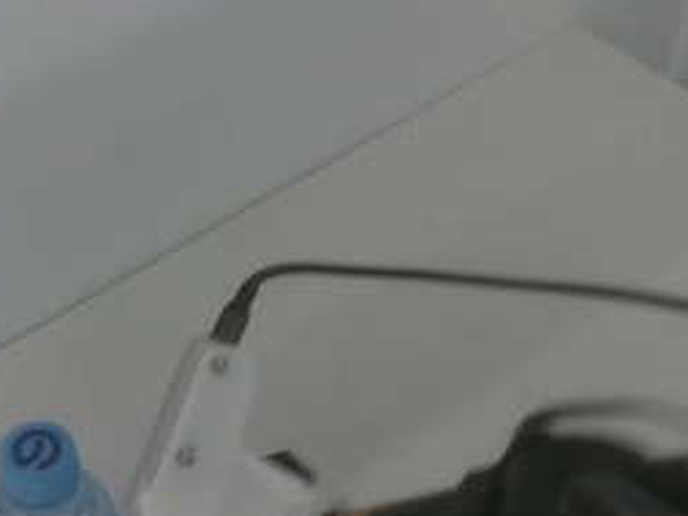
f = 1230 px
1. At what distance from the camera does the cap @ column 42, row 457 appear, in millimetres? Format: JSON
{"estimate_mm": 477}
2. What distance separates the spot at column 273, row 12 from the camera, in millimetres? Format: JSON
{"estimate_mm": 714}
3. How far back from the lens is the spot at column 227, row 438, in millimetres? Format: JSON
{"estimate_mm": 467}
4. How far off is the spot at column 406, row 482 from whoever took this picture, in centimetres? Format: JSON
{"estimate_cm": 68.7}
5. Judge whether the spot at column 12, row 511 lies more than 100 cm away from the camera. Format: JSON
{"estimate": false}
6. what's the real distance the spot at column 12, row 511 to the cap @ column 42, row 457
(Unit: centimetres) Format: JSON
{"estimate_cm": 2.6}
